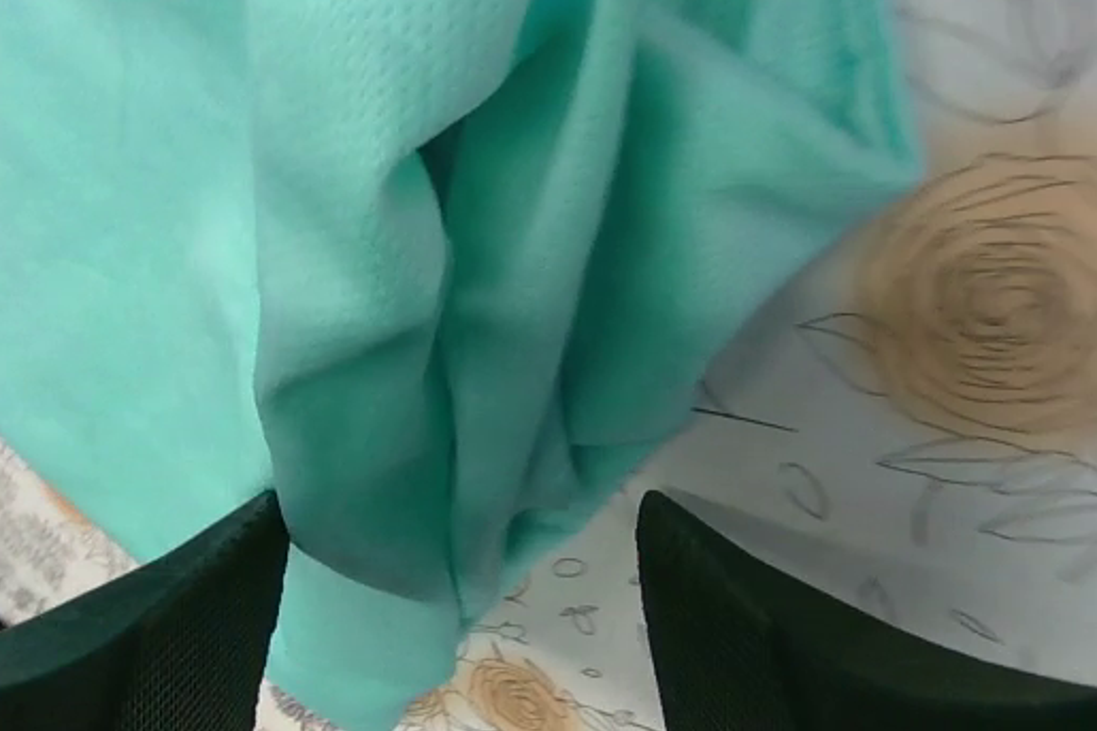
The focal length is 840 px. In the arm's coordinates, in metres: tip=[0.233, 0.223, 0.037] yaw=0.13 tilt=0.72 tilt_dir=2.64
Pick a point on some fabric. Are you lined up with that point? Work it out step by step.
Fabric: pixel (113, 128)
Spot straight below the gripper: (459, 511)
Gap right in the picture ≈ -0.081 m
Gap up in the picture ≈ 0.059 m
Picture right, in the arm's axes = (cos(yaw), sin(yaw)) = (cos(0.13), sin(0.13)) = (0.992, 0.130)
Picture up, in the arm's axes = (-sin(yaw), cos(yaw)) = (-0.130, 0.992)
Move = gap right × picture right + gap up × picture up = -0.081 × (0.992, 0.130) + 0.059 × (-0.130, 0.992) = (-0.088, 0.048) m
New position = tip + move = (0.233, 0.223) + (-0.088, 0.048) = (0.145, 0.271) m
Length of the move = √((-0.088)² + 0.048²) = 0.100 m
Lined up (within 0.02 m)? 0.100 ≥ 0.02, so no
